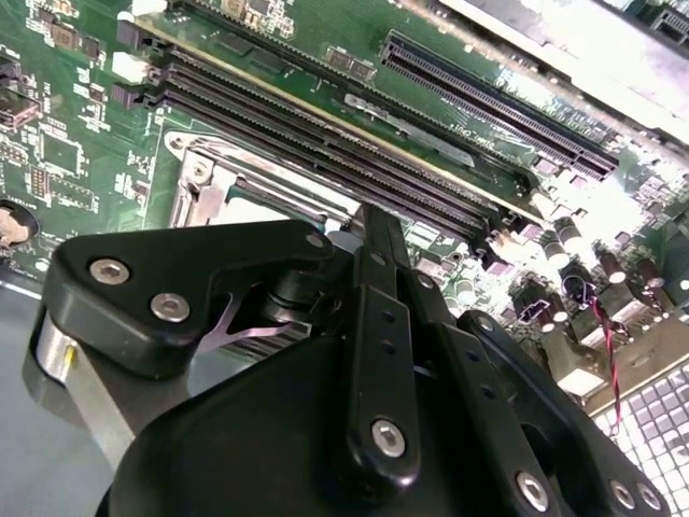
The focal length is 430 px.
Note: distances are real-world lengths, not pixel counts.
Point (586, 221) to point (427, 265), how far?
2.6 inches

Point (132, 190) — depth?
7.4 inches

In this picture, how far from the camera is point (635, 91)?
3.0 inches

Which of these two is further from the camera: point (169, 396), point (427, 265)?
point (427, 265)

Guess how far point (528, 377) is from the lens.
4.2 inches

